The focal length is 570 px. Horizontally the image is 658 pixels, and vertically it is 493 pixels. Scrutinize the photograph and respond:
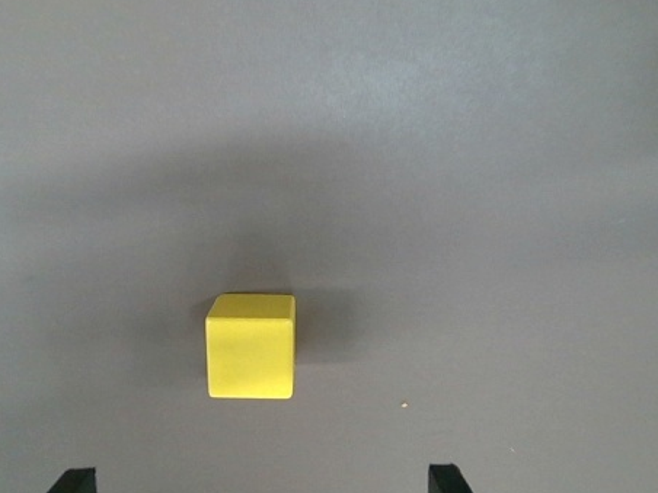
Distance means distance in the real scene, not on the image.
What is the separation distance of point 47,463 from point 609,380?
391mm

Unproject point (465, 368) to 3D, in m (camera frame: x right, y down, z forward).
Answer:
(0.090, 0.081, 0.374)

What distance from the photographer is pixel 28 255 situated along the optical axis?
0.351 metres

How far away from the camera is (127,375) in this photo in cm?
37.0

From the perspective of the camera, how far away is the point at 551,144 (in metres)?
0.345

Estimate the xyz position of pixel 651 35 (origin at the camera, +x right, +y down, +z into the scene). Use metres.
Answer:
(0.183, -0.120, 0.334)

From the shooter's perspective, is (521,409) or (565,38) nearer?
(565,38)

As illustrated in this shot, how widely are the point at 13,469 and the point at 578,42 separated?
462 millimetres

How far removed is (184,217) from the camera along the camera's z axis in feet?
1.144

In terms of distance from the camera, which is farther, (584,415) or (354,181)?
(584,415)

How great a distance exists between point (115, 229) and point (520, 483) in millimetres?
325

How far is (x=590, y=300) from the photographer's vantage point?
366 millimetres

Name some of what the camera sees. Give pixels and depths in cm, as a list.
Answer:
- block (252, 346): 31.5 cm

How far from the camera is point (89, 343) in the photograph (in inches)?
14.34

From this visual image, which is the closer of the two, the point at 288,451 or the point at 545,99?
the point at 545,99

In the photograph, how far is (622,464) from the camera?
0.391m

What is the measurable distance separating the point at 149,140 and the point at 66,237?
83 mm

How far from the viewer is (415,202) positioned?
0.350 metres
